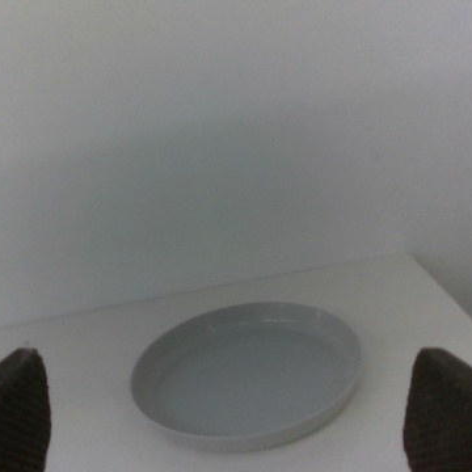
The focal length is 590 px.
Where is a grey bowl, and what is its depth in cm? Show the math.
Pixel: (248, 374)
Endpoints: (131, 389), (362, 366)
Apparent size = √((362 - 131)² + (389 - 366)²) = 232 px
Physical size ≈ 18.1 cm
Depth = focal length × physical size / apparent size = 590 × 18.1 / 232 = 46.0 cm
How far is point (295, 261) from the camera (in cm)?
66.2
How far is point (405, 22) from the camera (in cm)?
58.2
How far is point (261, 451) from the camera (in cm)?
40.7
